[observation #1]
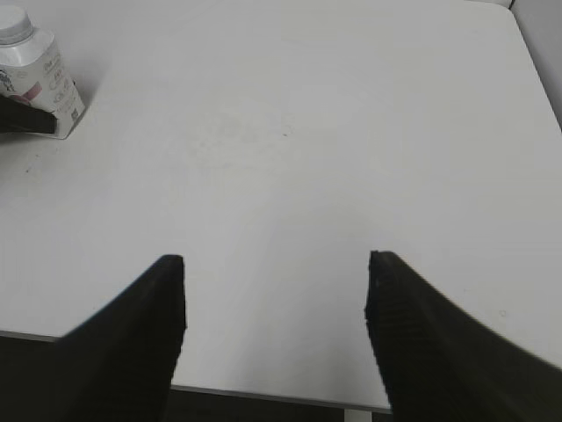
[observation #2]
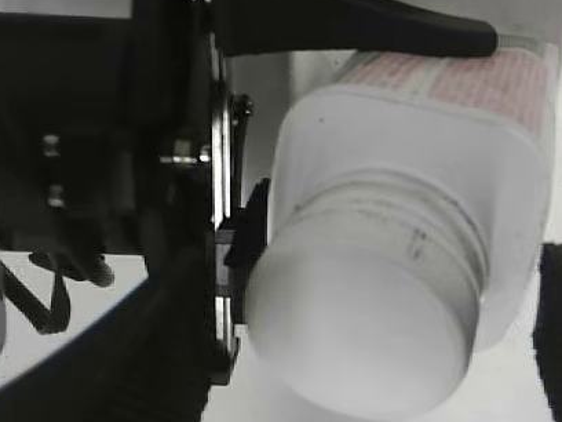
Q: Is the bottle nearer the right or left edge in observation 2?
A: Right.
